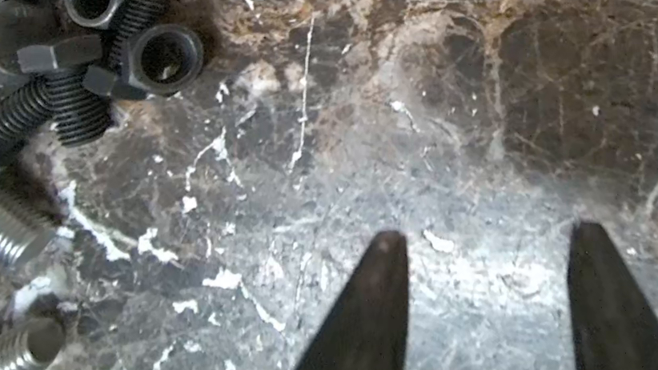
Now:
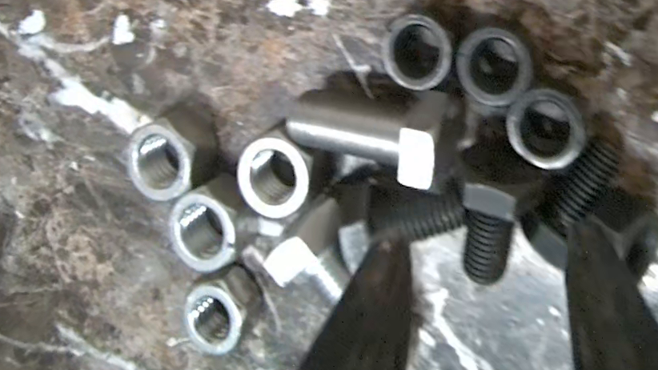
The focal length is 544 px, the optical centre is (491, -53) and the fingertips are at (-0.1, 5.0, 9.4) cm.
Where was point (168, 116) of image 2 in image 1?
out of view
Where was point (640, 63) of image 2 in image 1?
out of view
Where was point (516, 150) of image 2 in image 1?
[75, 21]
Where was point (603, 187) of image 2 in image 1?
[147, 24]
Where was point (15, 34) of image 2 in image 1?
out of view
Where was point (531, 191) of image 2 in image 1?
[78, 43]
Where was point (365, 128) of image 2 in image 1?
out of view
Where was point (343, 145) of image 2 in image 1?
out of view
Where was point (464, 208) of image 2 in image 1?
[34, 81]
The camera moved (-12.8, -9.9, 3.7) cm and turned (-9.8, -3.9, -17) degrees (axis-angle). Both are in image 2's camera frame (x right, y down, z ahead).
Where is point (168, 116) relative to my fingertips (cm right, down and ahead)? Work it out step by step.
In image 1: out of view, so can't triangulate
Estimated depth ≈ 17.3 cm
Right of the camera ≈ -10.3 cm
Down from the camera ≈ 5.0 cm
From the fingertips = (right, down, depth) - fingertips = (-10.3, 5.0, 17.3) - (-0.1, 5.0, 9.4) = (-10.2, 0.0, 7.9) cm
Between the fingers? no
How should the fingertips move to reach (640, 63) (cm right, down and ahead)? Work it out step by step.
In image 1: out of view, so can't triangulate
Estimated depth ≈ 15.2 cm
Right of the camera ≈ 4.2 cm
Down from the camera ≈ 3.0 cm
From the fingertips = (right, down, depth) - fingertips = (4.2, 3.0, 15.2) - (-0.1, 5.0, 9.4) = (4.3, -2.0, 5.8) cm
Between the fingers? no
